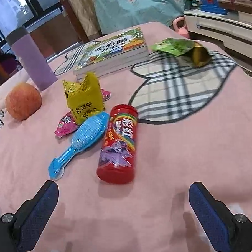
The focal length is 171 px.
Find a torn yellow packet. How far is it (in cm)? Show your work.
Position in the image: (84, 99)
Opposite edges: (66, 104), (102, 93)
Apparent size = sqrt((102 - 66)^2 + (104 - 93)^2) = 38 px
True size ≈ 5.0 cm
Distance = focal length * true size / apparent size = 171 * 5.0 / 38 = 22.5 cm
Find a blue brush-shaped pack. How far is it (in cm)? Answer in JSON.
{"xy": [82, 144], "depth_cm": 19.8}
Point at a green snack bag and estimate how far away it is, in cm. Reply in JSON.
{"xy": [183, 51], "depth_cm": 22.9}
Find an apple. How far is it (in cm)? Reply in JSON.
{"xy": [23, 105], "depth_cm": 33.5}
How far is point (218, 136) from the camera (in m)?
0.15
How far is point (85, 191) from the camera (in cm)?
16.9
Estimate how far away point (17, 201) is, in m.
0.19
